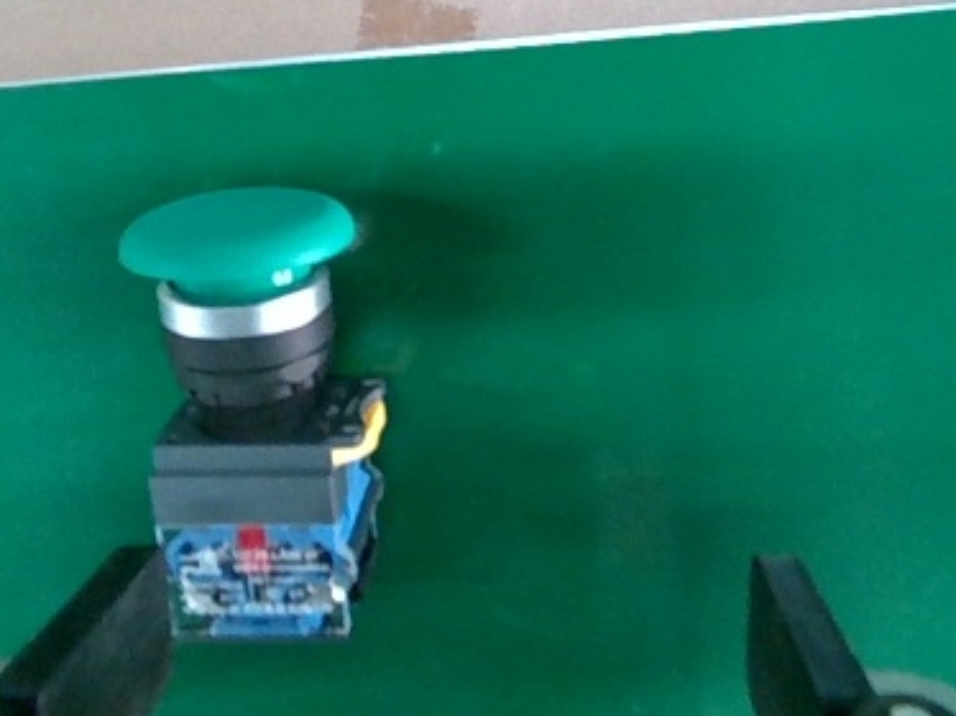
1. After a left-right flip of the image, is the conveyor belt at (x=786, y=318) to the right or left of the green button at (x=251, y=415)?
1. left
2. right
1
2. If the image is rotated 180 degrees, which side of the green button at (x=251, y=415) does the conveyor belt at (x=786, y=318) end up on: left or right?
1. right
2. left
2
